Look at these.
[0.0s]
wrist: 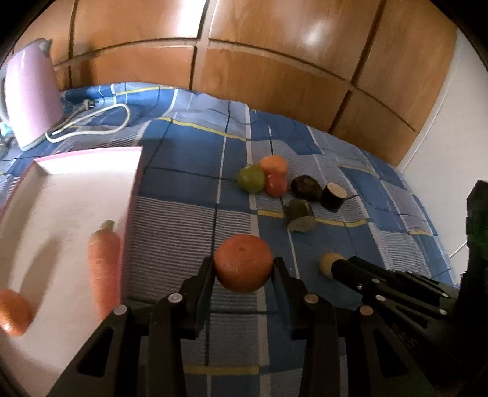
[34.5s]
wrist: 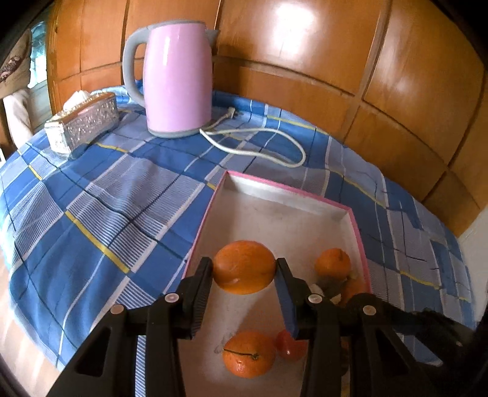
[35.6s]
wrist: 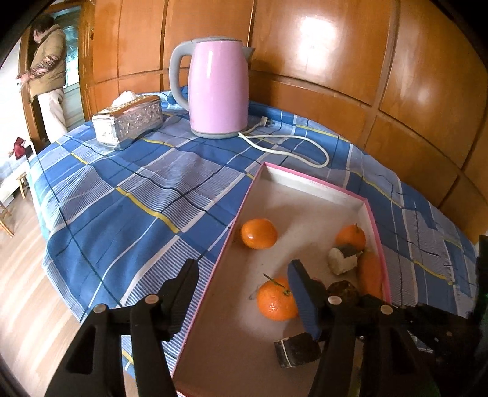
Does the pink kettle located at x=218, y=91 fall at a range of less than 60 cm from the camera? yes
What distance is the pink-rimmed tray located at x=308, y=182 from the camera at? 27.6 cm
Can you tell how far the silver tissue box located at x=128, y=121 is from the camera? 33.7 cm
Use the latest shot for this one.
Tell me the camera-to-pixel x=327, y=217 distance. 25.3 cm
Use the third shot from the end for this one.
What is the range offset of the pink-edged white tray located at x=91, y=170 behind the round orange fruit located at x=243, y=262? 7.0 cm
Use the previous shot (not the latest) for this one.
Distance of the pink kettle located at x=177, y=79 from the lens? 25.2 cm
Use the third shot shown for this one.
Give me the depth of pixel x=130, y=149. 35.8 cm
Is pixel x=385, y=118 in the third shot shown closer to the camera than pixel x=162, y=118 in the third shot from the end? no
